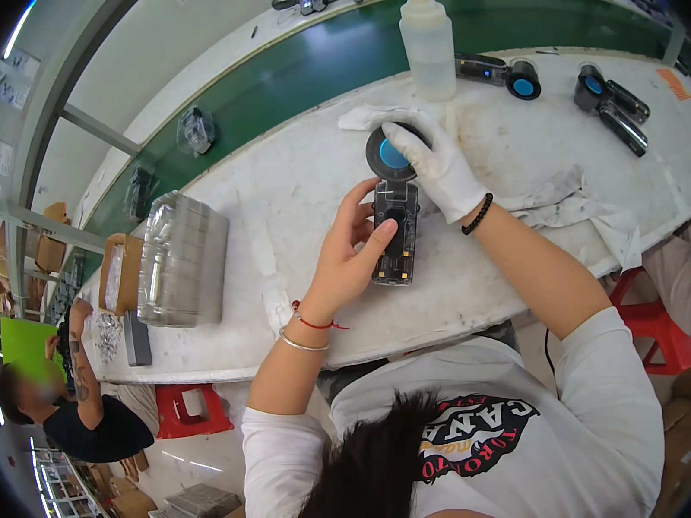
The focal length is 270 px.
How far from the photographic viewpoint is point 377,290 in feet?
1.056

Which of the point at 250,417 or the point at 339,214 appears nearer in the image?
the point at 339,214

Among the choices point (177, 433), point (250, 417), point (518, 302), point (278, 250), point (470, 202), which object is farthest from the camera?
point (177, 433)

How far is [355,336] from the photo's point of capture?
31.8cm

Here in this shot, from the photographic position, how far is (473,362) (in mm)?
401

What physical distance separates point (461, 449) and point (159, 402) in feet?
4.277

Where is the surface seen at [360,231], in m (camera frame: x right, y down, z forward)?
(0.017, -0.031, 0.293)

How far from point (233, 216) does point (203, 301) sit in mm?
156

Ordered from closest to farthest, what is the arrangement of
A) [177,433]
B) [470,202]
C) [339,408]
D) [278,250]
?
[470,202]
[278,250]
[339,408]
[177,433]

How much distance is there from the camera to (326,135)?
40.3 cm

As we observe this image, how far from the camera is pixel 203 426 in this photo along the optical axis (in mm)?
1099

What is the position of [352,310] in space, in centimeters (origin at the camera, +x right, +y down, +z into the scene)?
(0.9, 6.5, 32.7)

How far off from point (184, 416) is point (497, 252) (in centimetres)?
184.4

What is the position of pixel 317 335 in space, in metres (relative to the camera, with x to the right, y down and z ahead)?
(-0.031, 0.084, 0.283)

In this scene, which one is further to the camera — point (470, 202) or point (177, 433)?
point (177, 433)

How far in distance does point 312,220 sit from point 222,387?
3.274 ft

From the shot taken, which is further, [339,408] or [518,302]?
[339,408]

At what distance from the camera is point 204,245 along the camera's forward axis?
0.374 meters

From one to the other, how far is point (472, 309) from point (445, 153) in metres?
0.173

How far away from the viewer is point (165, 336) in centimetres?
45.1

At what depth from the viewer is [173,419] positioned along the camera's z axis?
911mm

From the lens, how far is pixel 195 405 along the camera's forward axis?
141.3cm

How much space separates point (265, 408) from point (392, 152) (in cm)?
32.7
